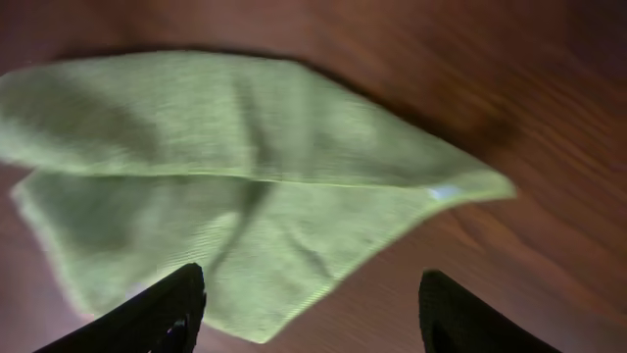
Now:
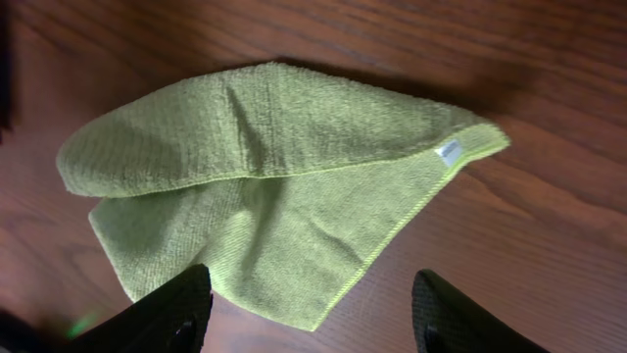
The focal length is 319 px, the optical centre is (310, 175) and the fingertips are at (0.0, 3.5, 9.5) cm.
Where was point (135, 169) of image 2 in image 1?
[101, 141]
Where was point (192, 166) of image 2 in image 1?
[175, 152]
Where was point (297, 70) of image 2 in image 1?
[320, 76]
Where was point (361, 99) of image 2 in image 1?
[378, 122]
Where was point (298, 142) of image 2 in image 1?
[309, 151]
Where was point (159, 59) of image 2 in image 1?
[146, 20]
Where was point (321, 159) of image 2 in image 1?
[330, 173]
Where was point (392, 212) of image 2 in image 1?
[372, 232]
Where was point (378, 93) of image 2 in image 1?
[393, 120]
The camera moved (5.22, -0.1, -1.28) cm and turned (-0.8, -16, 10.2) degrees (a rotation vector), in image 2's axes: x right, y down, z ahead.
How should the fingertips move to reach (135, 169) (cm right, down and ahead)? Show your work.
Same point in image 1: (101, 141)
Lens distortion: small
Corrected for the turn = (101, 141) rotated by (0.8, 16, -10.2) degrees = (208, 167)
Disparity in x = 208 - 135 = 73 px
Pixels from centre = 208 - 310 = -102 px
Depth = (focal length · move right - pixels from centre · move ahead) / disparity = (319 · 5.22 - (-102) · (-1.28)) / 73 = (1665.18 - 130.56) / 73 = 1534.62 / 73 = 21.0 cm
Right of the camera = (x - centre x) · depth / focal length = (135 - 310) · 21.0 / 319 = -11.5 cm
Down from the camera = (y - centre y) · depth / focal length = (169 - 175) · 21.0 / 319 = -0.4 cm
From the fingertips = (right, down, depth) - fingertips = (-11.5, -0.4, 21.0) - (0.0, 3.5, 9.5) = (-11.5, -3.9, 11.5) cm
Would closing now pinch that exact spot? no
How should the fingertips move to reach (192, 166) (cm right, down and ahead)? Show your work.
Same point in image 1: (175, 152)
Lens distortion: small
Corrected for the turn = (175, 152) rotated by (0.8, 16, -10.2) degrees = (269, 164)
Disparity in x = 269 - 192 = 77 px
Pixels from centre = 269 - 310 = -41 px
Depth = (focal length · move right - pixels from centre · move ahead) / disparity = (319 · 5.22 - (-41) · (-1.28)) / 77 = (1665.18 - 52.48) / 77 = 1612.7 / 77 = 20.9 cm
Right of the camera = (x - centre x) · depth / focal length = (192 - 310) · 20.9 / 319 = -7.7 cm
Down from the camera = (y - centre y) · depth / focal length = (166 - 175) · 20.9 / 319 = -0.6 cm
From the fingertips = (right, down, depth) - fingertips = (-7.7, -0.6, 20.9) - (0.0, 3.5, 9.5) = (-7.7, -4.1, 11.4) cm
Would closing now pinch that exact spot? no
